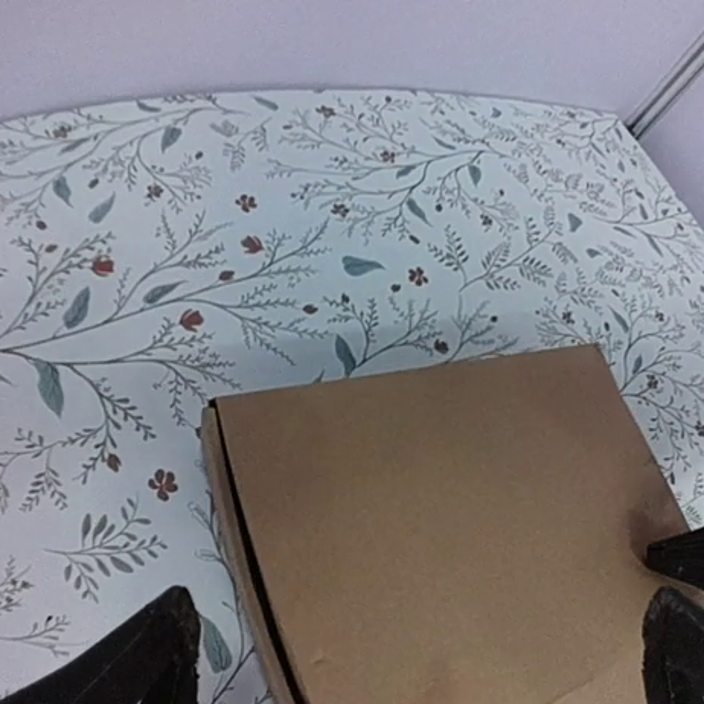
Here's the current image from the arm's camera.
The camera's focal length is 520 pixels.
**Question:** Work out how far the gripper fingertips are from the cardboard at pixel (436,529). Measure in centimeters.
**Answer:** 14.0

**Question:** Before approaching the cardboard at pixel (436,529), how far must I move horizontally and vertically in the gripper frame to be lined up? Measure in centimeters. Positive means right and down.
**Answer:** [0.7, 8.1]

